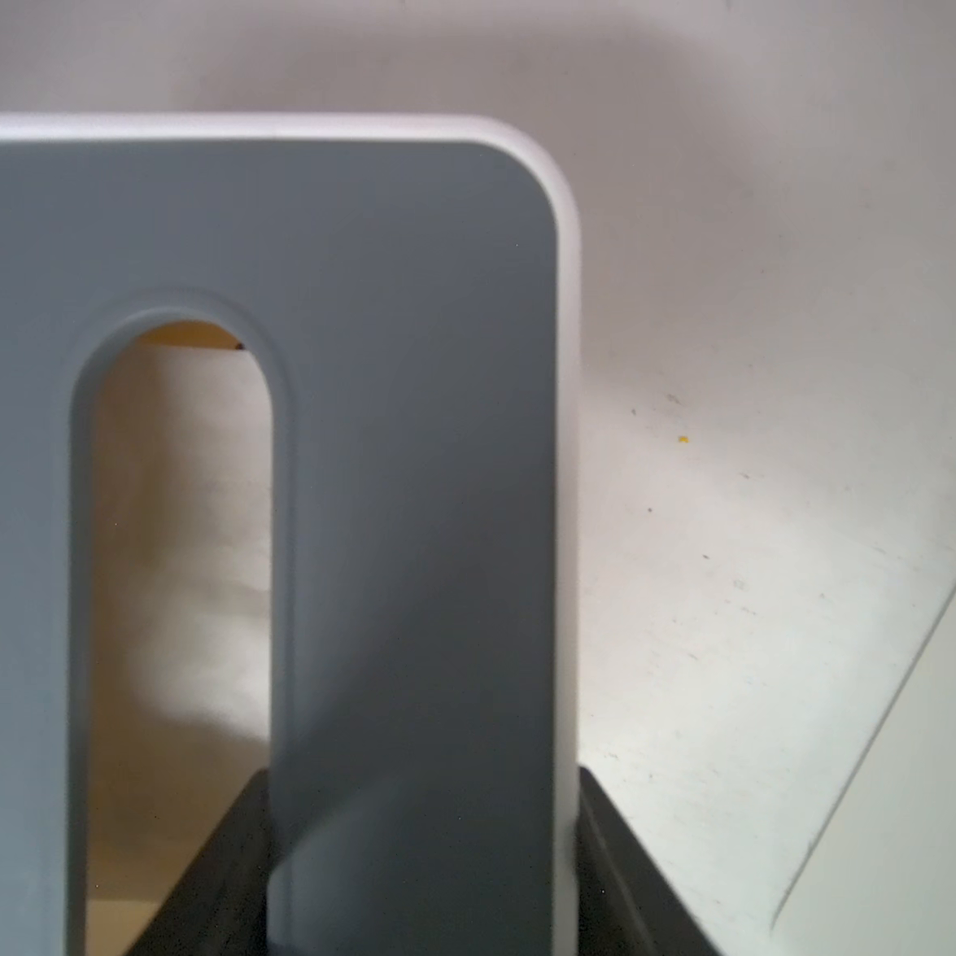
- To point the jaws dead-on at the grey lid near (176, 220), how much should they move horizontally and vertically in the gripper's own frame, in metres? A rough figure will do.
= 0.04 left and 0.08 up
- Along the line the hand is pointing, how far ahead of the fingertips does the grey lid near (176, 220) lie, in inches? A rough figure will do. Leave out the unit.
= 1
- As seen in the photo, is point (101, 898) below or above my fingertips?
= below
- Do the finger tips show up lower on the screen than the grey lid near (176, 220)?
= yes
